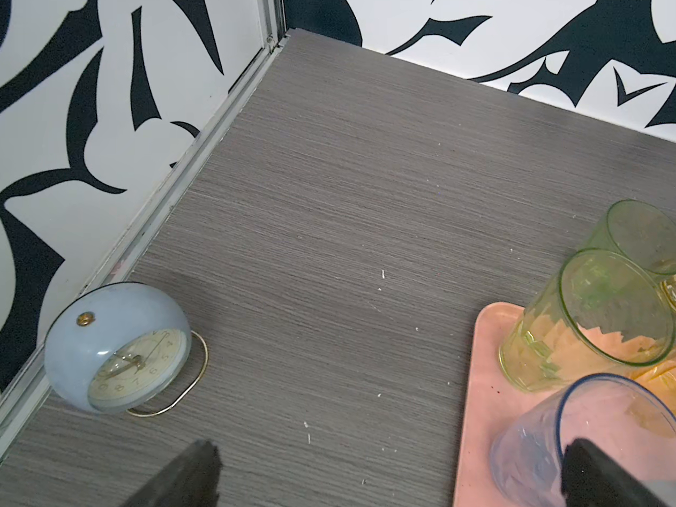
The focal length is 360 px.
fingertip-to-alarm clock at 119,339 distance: 0.237 m
